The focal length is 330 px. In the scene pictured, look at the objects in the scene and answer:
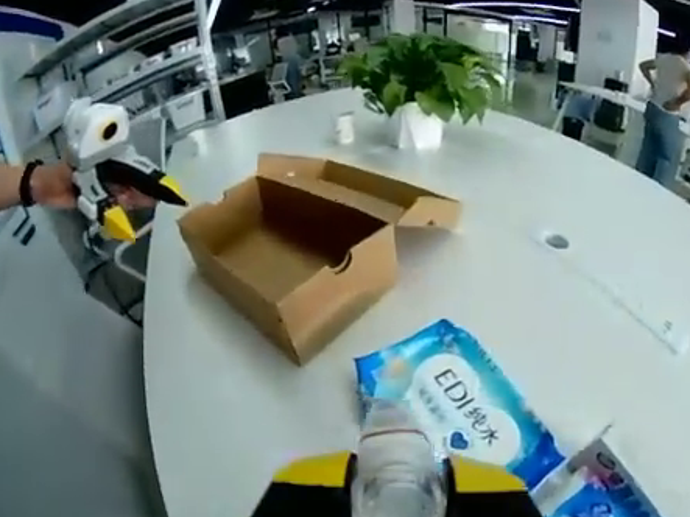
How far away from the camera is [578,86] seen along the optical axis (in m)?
2.57

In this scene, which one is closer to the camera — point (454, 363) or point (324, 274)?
point (454, 363)

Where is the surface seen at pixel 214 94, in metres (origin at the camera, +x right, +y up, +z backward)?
(-0.922, 1.132, -1.922)

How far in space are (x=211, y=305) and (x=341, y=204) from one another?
220mm

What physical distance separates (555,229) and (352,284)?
0.36 m

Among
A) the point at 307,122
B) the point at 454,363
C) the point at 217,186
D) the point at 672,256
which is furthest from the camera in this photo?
the point at 307,122

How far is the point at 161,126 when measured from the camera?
1008mm

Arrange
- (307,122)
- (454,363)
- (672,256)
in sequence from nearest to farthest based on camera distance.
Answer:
(454,363) < (672,256) < (307,122)

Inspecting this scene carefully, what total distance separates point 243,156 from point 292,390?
31.69 inches

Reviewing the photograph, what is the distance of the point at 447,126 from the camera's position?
0.92 metres

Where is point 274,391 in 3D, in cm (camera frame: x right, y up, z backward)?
(-7.4, -13.0, -30.4)

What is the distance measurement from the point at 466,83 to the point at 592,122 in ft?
13.09

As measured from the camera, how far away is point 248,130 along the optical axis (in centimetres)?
121.6

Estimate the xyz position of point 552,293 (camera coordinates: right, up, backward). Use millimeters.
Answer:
(255, -38, -348)

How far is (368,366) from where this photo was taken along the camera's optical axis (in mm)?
264

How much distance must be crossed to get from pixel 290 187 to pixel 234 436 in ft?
1.09

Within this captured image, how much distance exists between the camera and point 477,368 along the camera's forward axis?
25.0 cm

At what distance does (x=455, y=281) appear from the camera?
0.39 meters

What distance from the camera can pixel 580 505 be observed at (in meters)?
0.13

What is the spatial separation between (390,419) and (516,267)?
0.34m

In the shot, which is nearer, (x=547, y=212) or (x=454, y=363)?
(x=454, y=363)

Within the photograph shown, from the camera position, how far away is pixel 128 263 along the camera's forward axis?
0.98m

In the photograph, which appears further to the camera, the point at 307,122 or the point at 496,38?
the point at 496,38
